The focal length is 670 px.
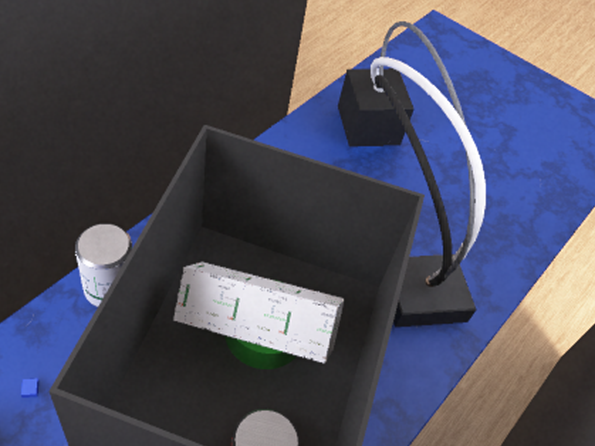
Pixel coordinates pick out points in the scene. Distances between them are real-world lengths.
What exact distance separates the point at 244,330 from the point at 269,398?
12.3 centimetres

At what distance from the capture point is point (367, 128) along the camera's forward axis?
3.849ft

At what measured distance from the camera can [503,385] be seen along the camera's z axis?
181.4 centimetres

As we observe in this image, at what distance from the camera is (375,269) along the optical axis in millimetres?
999

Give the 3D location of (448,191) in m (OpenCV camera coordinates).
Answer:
(0.258, -0.055, 1.175)

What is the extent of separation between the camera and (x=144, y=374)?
89.0 cm

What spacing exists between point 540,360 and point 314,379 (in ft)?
3.796

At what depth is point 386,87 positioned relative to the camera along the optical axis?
1.066 metres

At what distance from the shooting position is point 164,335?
92.8 centimetres

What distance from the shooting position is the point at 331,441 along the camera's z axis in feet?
2.871

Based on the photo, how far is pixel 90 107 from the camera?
1.314 metres

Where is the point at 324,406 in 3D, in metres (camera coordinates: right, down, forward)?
(0.035, 0.244, 0.902)

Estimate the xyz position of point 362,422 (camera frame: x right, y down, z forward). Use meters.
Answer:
(0.063, 0.195, 0.668)

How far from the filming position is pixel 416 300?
3.214ft
